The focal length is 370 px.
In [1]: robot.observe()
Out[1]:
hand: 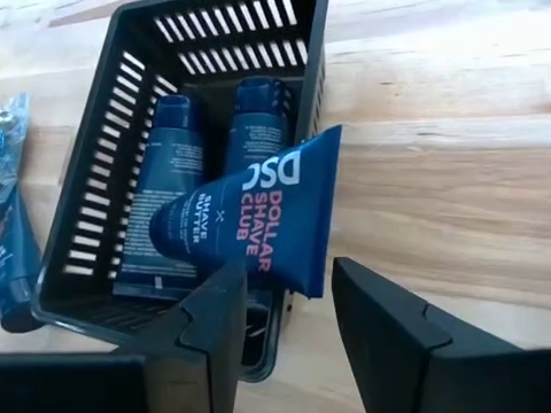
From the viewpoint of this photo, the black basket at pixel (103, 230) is 17.8cm away.
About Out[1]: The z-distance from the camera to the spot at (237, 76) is 20.6cm.
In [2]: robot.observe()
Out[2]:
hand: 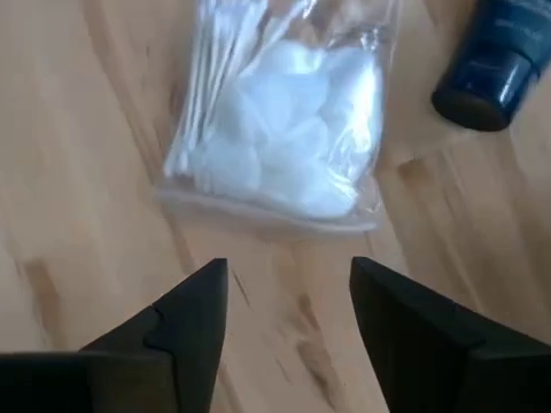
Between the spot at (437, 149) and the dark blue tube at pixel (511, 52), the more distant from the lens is the spot at (437, 149).
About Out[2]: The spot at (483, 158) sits 15.3cm from the camera.
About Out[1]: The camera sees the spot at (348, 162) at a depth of 17.7cm.
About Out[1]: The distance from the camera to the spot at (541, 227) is 14.4cm.
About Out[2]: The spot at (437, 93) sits 14.2cm from the camera.
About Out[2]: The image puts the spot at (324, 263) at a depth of 16.4cm.
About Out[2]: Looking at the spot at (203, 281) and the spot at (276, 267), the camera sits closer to the spot at (203, 281).
